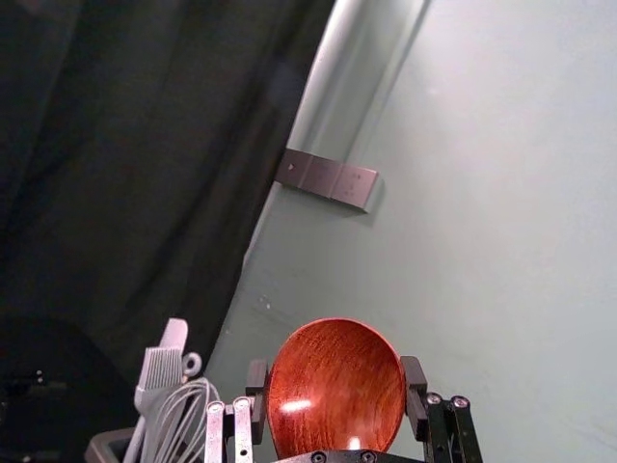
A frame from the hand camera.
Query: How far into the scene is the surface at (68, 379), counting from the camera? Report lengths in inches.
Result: Approximately 24.7in.
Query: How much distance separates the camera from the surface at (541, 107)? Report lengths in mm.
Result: Approximately 696mm.
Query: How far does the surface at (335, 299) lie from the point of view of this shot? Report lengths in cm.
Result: Approximately 83.1cm.
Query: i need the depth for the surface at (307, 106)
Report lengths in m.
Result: Approximately 0.973m.
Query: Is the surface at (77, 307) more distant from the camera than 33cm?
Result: Yes.
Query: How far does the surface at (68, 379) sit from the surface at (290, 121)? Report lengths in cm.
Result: Approximately 72.0cm.
